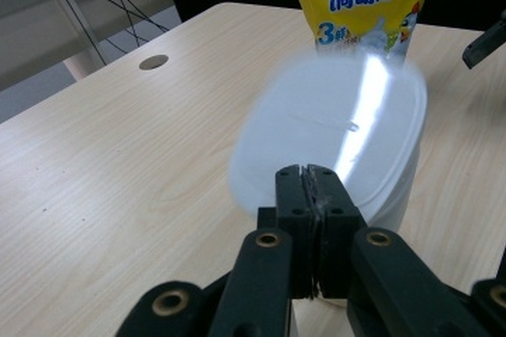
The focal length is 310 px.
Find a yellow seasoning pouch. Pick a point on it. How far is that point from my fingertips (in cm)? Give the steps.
Where the fingertips would meet: pixel (307, 185), depth ≈ 11.2 cm
Yellow seasoning pouch: pixel (367, 25), depth ≈ 27.3 cm
Forward = object depth - fingertip depth = 27.3 - 11.2 = 16.1 cm
Right of the fingertips ≈ 7.0 cm
Down from the fingertips ≈ -13.5 cm
Total distance = √(forward² + right² + down²) = √(16.1² + 7.0² + (-13.5)²) = 22.1 cm
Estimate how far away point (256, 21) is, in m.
0.560
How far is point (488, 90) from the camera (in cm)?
32.7
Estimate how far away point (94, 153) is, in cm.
35.2
